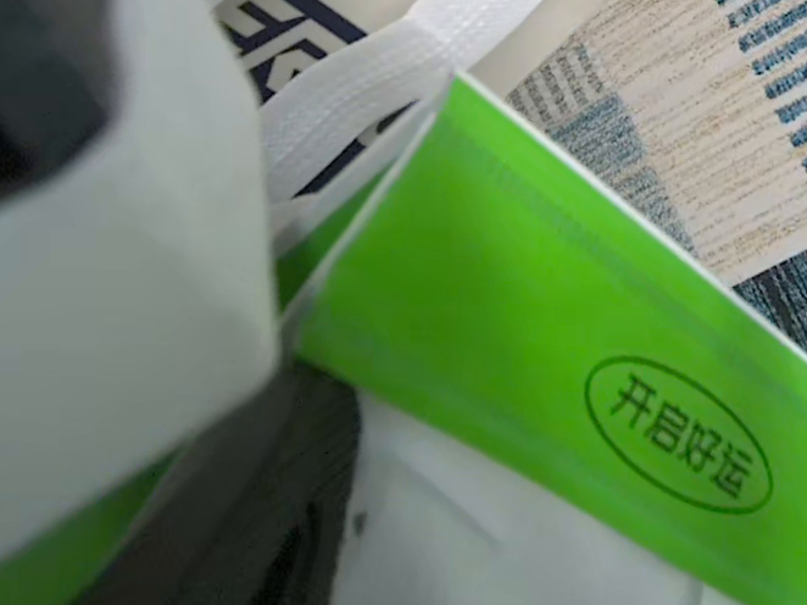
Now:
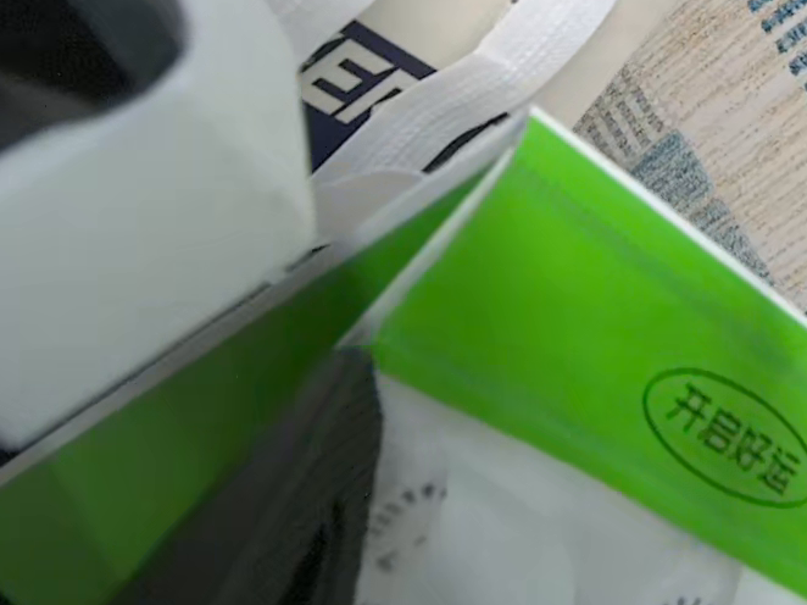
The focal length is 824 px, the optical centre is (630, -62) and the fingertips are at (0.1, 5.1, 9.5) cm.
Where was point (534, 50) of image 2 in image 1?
[471, 20]
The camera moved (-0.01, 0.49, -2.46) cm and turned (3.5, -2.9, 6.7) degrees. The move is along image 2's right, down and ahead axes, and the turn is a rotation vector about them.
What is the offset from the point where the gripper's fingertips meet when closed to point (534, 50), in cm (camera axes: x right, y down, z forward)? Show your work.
Same point in image 1: (471, 20)
Lens distortion: small, but non-square pixels can throw off triangulation
Depth by eye ≈ 22.1 cm
Right of the camera ≈ -2.6 cm
Down from the camera ≈ 2.8 cm
Offset = (right, down, depth) − fingertips = (-2.6, 2.8, 22.1) − (0.1, 5.1, 9.5) = (-2.7, -2.3, 12.6) cm
Between the fingers? no
